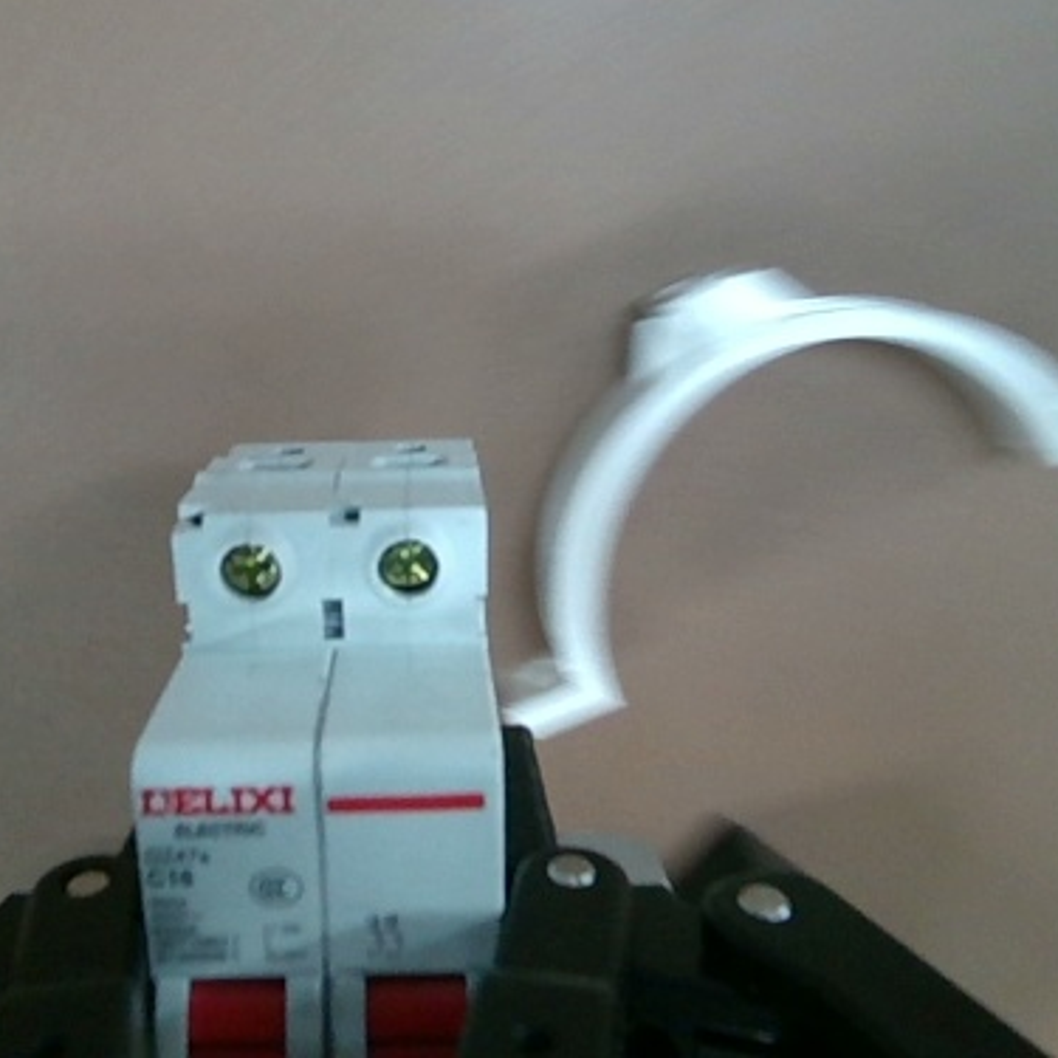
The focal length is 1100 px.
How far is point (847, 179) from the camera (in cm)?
23.3
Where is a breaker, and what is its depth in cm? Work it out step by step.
Location: (317, 763)
Edge pixels: (135, 752), (499, 745)
Size in pixels = √((499 − 135)² + (752 − 745)²) = 364 px
Actual size ≈ 3.6 cm
Depth = focal length × actual size / size in pixels = 1100 × 3.6 / 364 = 10.9 cm
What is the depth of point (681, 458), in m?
0.245
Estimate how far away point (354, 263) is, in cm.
23.2
